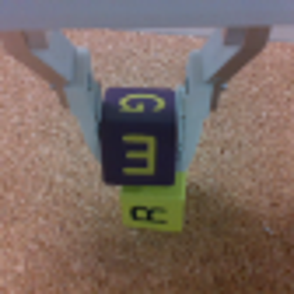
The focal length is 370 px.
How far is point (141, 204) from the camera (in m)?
0.197
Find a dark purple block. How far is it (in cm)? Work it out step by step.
Location: (138, 127)
Opposite edges: (103, 136), (173, 136)
Span in pixels = 173 - 103 = 70 px
True span ≈ 3.6 cm
Distance = focal length · true span / span in pixels = 370 · 3.6 / 70 = 19.0 cm
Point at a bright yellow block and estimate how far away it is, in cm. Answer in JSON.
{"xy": [155, 208], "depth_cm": 19.7}
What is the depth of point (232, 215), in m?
0.216
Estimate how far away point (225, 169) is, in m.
0.240
